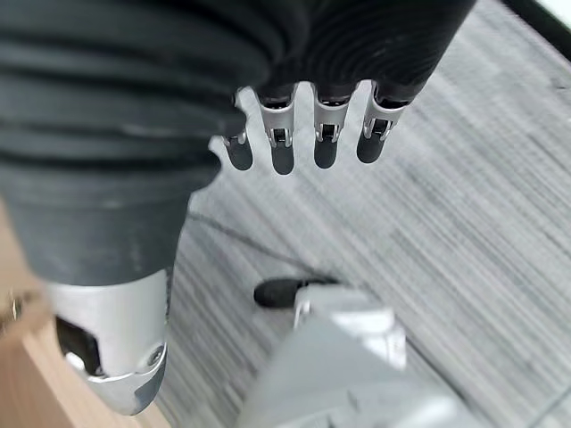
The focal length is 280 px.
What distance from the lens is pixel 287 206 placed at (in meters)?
0.63

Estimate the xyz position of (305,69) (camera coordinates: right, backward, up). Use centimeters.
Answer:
(0.9, -7.4, 4.1)

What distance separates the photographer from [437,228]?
590mm

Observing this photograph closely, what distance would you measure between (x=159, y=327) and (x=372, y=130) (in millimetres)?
138

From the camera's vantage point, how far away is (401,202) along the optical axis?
0.60 m

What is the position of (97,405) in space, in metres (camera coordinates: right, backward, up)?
(-0.330, -0.532, -0.340)

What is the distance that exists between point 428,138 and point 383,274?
31.3 centimetres

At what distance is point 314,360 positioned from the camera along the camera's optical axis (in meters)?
0.23

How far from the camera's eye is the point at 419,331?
56.8cm

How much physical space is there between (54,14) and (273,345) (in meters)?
0.62

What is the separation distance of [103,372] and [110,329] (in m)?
0.01

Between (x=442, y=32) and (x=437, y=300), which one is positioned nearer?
(x=442, y=32)

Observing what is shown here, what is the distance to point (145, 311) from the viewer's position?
0.06 meters

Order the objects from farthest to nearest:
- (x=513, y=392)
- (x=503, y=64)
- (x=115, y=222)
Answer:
(x=503, y=64), (x=513, y=392), (x=115, y=222)

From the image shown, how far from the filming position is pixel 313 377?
21.5 centimetres

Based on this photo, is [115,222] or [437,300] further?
[437,300]

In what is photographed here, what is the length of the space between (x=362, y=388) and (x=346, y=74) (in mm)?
207

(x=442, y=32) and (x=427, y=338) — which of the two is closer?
(x=442, y=32)

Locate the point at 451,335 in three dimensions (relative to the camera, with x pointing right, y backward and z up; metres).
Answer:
(0.359, -0.561, -0.218)

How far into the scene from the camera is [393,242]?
1.952 feet

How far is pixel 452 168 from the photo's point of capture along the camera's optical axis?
0.60 m

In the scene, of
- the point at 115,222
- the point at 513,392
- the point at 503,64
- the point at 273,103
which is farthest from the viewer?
the point at 503,64
